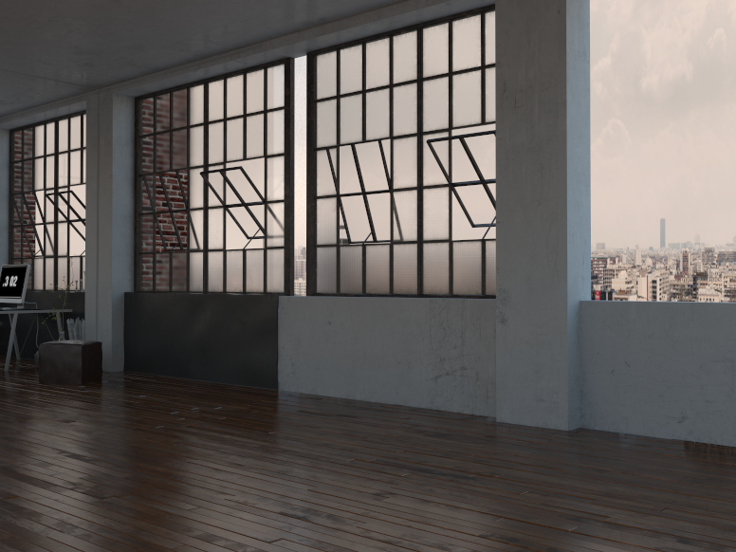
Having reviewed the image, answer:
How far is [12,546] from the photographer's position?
3.16 m

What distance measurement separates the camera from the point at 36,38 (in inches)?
299

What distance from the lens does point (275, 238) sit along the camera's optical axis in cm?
815

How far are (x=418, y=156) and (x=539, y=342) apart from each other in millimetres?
1960

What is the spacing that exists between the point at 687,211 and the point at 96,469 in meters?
30.6

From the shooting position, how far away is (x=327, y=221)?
7705mm

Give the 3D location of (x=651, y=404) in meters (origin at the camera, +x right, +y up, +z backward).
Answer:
(1.86, -0.84, -5.63)

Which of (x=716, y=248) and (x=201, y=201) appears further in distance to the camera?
(x=716, y=248)

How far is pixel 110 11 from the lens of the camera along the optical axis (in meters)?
6.87

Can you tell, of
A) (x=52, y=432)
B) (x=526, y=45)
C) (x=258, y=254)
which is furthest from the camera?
(x=258, y=254)

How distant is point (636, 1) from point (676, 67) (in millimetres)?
3598

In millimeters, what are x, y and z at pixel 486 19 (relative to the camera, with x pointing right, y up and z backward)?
(923, 2012, -6632)

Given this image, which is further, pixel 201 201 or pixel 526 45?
pixel 201 201

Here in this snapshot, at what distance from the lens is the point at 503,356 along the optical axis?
20.2 ft

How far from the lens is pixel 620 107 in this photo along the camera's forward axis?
34245 millimetres

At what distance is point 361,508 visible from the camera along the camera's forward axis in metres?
3.77

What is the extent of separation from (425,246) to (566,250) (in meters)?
1.47

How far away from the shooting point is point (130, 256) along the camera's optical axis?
959cm

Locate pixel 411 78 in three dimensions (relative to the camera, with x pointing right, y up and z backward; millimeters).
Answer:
(361, 1667, -7099)

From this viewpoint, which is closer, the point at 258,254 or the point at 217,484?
the point at 217,484

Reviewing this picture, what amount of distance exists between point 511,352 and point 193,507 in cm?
301

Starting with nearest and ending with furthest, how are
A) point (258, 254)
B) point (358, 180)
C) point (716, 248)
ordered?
point (358, 180)
point (258, 254)
point (716, 248)

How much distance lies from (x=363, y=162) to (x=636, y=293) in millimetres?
28577
